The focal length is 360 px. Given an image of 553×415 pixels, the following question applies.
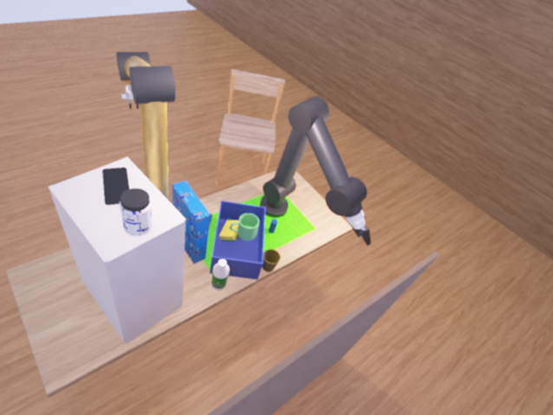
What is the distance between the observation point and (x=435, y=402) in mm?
2265

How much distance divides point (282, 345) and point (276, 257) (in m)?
1.016

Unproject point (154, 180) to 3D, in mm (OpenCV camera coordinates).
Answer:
(-392, -87, 1150)

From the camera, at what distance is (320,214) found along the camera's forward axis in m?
1.823

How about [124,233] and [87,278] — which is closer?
[124,233]

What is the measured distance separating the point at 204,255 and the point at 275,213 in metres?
0.410

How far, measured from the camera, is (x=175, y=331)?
7.243 feet

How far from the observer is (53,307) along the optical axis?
124.9cm

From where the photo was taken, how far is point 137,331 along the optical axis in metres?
1.219

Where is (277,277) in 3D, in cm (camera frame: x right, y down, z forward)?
(0.8, 50.3, 262.3)

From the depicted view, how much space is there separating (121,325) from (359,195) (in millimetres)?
904

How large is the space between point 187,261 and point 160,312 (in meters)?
0.277

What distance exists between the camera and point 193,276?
144.7 cm

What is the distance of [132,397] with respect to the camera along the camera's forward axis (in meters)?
1.926

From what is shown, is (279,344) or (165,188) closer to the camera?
(165,188)

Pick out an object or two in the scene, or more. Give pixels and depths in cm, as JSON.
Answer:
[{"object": "box", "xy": [193, 220], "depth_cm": 130.2}, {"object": "jar", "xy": [136, 212], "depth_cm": 85.4}, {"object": "phone", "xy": [114, 184], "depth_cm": 100.9}, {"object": "cup", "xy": [270, 258], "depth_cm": 154.9}]

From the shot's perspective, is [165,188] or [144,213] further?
[165,188]

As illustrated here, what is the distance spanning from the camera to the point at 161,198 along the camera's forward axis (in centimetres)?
102.1
